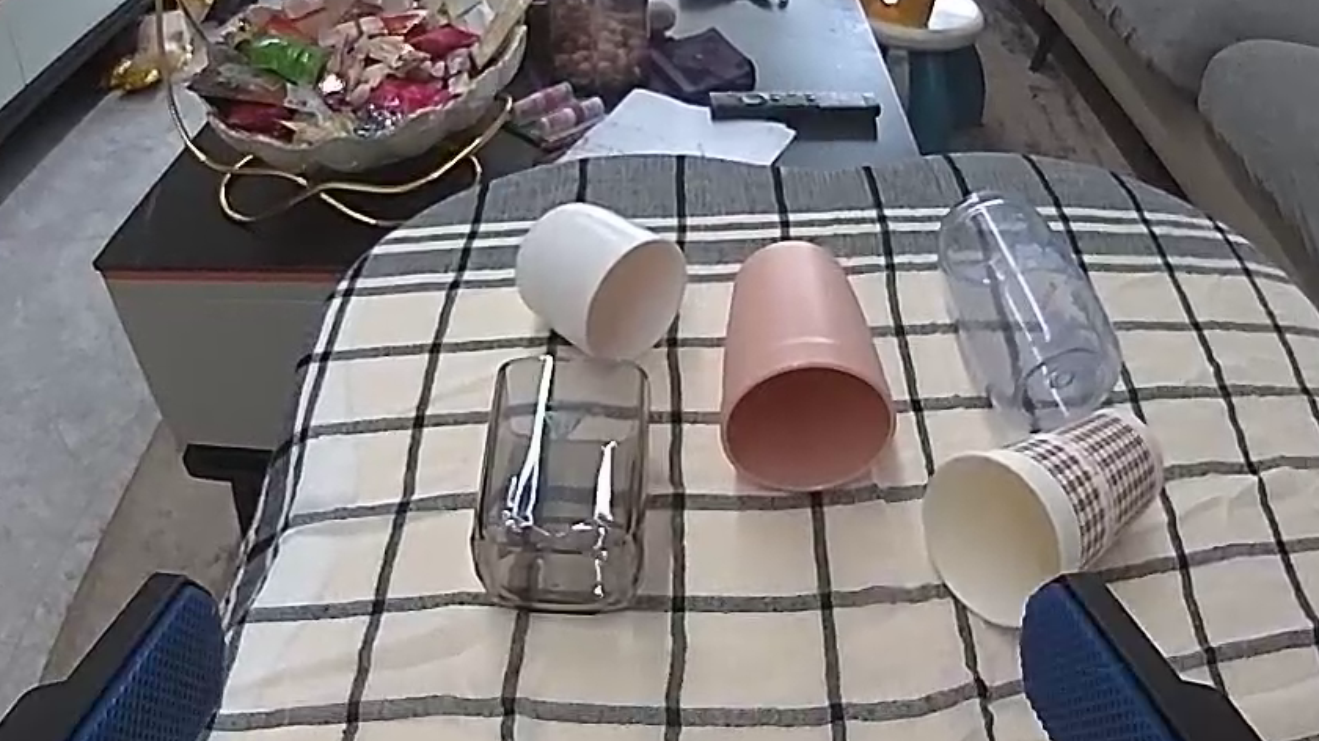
How long is the pink cup near [829, 415] at its longest point (metres)?

roughly 0.119 m

check: width of the white cup near [602, 280] < 0.035 m?

no

the pink cup near [829, 415], width
Use metres.

roughly 0.066 m

